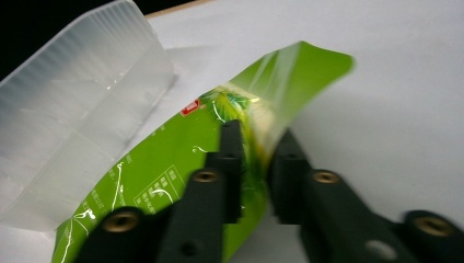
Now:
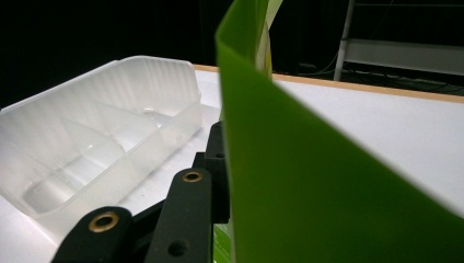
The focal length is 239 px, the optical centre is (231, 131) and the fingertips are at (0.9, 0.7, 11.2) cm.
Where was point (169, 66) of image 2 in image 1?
[112, 13]
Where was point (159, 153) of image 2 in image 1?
[126, 119]
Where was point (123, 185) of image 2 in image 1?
[92, 164]
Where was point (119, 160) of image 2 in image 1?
[69, 140]
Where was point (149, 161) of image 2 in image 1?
[115, 131]
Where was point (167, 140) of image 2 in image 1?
[131, 101]
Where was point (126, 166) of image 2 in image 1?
[83, 143]
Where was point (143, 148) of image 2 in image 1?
[98, 118]
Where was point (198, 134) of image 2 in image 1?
[174, 84]
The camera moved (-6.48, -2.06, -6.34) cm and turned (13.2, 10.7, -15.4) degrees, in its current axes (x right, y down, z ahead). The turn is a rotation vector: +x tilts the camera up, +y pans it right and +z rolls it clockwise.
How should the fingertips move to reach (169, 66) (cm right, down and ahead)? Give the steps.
Match in image 1: (112, 13)
Lens distortion: small
With the camera's turn undone = (112, 13) rotated by (-13.2, -10.7, 15.4) degrees = (96, 35)
Disparity in x = 96 − 169 = -73 px
Pixels from centre = 96 − 231 = -135 px
Depth = (focal length × move right − pixels from centre × move ahead) / disparity = (239 × (-6.48) − (-135) × (-6.34)) / (-73) = (-1548.72 − 855.9) / (-73) = -2404.62 / (-73) = 32.9 cm
Right of the camera = (x − centre x) × depth / focal length = (169 − 231) × 32.9 / 239 = -8.5 cm
Down from the camera = (y − centre y) × depth / focal length = (66 − 131) × 32.9 / 239 = -8.9 cm
From the fingertips = (right, down, depth) − fingertips = (-8.5, -8.9, 32.9) − (0.9, 0.7, 11.2) = (-9.4, -9.6, 21.7) cm
Would closing now pinch that exact spot? no
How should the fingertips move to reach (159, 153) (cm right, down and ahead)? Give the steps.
Match in image 1: (126, 119)
Lens distortion: small
With the camera's turn undone = (126, 119) rotated by (-13.2, -10.7, 15.4) degrees = (68, 138)
Disparity in x = 68 − 159 = -91 px
Pixels from centre = 68 − 231 = -163 px
Depth = (focal length × move right − pixels from centre × move ahead) / disparity = (239 × (-6.48) − (-163) × (-6.34)) / (-91) = (-1548.72 − 1033.42) / (-91) = -2582.14 / (-91) = 28.4 cm
Right of the camera = (x − centre x) × depth / focal length = (159 − 231) × 28.4 / 239 = -8.6 cm
Down from the camera = (y − centre y) × depth / focal length = (153 − 131) × 28.4 / 239 = 2.6 cm
From the fingertips = (right, down, depth) − fingertips = (-8.6, 2.6, 28.4) − (0.9, 0.7, 11.2) = (-9.5, 1.9, 17.2) cm
Would closing now pinch that exact spot? no
